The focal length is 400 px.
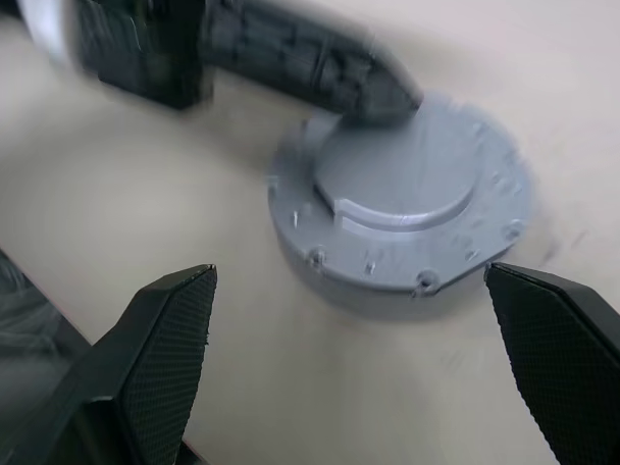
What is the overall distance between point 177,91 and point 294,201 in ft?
0.176

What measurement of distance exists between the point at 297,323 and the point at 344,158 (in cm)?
6.3

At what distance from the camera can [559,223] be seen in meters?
0.164

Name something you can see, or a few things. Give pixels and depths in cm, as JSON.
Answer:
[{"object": "grey motor housing", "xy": [382, 265], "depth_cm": 12.8}, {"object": "lid", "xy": [401, 175], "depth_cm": 14.3}]

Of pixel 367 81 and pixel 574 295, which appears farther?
pixel 367 81

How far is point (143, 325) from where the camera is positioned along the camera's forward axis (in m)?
0.066

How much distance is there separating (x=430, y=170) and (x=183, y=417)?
0.365 feet

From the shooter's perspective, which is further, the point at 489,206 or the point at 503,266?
the point at 489,206

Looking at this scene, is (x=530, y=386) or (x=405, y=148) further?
(x=405, y=148)

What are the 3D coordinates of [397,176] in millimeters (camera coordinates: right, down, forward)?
(31, -19, 143)

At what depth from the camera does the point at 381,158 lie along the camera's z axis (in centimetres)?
14.7

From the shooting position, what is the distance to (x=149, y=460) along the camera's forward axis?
2.38 inches

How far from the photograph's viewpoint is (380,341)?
0.469ft

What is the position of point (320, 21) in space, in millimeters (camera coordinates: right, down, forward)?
(3, -65, 124)

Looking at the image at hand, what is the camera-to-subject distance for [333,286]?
0.154 metres

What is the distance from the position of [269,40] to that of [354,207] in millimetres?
59

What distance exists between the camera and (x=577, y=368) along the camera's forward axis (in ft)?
0.223

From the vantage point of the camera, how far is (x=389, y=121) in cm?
15.3
